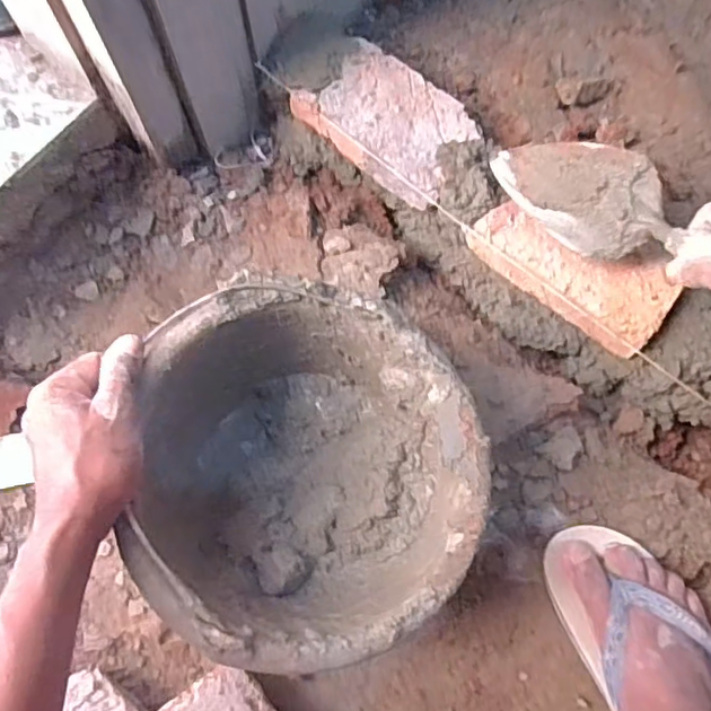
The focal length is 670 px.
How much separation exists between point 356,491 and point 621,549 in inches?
9.06

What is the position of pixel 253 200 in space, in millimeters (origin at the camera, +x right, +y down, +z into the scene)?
(-104, -158, 686)

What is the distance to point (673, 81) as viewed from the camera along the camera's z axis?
73.1 cm

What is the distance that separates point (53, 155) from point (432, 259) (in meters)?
0.38

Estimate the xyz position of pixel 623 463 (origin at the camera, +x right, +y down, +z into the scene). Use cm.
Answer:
(25.2, 10.1, 63.0)

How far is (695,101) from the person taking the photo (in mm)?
733

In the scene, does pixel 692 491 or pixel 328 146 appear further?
pixel 328 146

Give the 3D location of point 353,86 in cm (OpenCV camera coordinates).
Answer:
(-0.2, -27.0, 67.5)

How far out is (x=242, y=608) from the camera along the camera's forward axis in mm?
460

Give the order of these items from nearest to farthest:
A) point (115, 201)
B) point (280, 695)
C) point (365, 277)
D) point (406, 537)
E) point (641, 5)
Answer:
point (406, 537) → point (280, 695) → point (365, 277) → point (115, 201) → point (641, 5)

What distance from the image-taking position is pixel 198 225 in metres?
0.69

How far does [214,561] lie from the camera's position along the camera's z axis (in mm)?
529

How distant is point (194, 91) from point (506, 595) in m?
0.54

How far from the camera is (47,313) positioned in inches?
26.27

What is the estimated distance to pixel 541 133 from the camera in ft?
2.29

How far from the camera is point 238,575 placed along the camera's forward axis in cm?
52.1

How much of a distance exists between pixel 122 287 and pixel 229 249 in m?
0.12

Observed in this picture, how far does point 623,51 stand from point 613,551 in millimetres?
532

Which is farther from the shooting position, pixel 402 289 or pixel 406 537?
pixel 402 289

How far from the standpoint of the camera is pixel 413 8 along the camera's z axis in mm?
777

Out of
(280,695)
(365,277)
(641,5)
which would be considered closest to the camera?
(280,695)

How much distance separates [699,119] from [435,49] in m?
0.29
